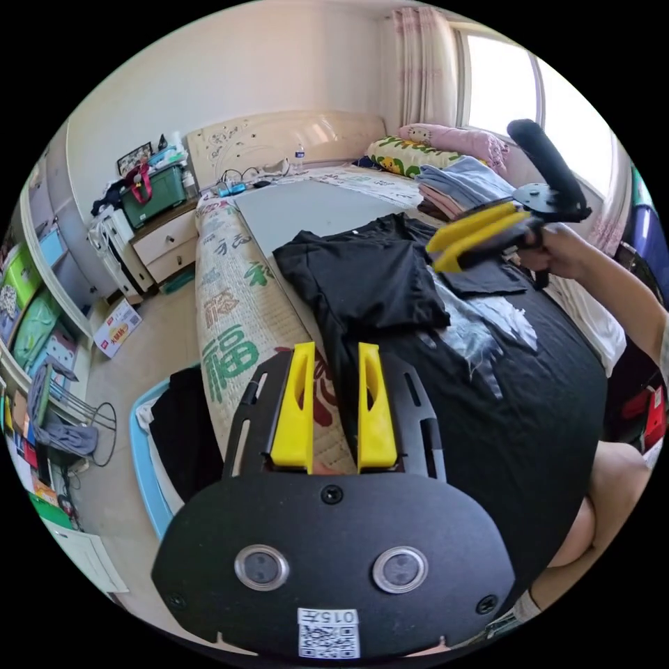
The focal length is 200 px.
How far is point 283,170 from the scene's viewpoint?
47.75 inches

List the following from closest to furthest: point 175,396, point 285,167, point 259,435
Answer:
point 259,435 → point 175,396 → point 285,167

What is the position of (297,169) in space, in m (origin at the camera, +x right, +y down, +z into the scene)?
(-0.346, -1.501, 1.305)

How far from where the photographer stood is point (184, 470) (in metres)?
0.317

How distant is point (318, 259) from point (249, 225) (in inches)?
16.22

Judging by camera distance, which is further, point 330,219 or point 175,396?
point 330,219

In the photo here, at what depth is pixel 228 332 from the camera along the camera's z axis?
308mm

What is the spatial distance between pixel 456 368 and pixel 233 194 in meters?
1.647

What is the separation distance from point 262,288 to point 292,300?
103 millimetres

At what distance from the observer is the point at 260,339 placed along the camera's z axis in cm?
29.1

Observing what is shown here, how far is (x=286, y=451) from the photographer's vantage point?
62 millimetres

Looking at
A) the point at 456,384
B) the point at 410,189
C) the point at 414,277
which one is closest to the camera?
the point at 456,384

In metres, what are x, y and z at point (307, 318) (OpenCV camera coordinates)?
(-0.044, -0.035, 0.294)

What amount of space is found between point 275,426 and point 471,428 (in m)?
0.214

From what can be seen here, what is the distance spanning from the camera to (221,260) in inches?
18.84

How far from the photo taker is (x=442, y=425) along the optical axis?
0.184 m

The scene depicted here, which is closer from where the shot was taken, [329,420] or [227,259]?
[329,420]

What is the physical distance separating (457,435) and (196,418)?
536 millimetres

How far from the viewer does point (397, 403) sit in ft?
0.261

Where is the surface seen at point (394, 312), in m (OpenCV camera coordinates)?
(0.081, -0.040, 0.267)

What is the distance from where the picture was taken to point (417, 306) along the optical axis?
26.9 cm

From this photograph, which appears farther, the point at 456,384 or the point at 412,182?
the point at 412,182

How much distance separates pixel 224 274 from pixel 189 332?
915 millimetres
